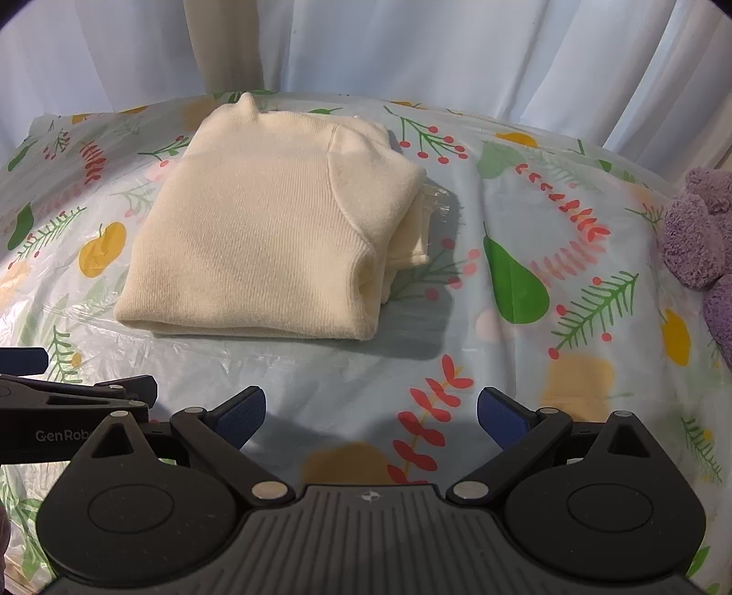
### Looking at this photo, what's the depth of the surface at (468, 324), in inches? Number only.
9.8

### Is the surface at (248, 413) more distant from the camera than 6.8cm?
Yes

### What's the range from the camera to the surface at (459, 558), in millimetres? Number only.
41

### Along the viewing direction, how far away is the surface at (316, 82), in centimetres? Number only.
41.7

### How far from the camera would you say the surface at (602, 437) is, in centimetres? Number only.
6.9

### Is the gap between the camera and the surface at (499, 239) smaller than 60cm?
Yes

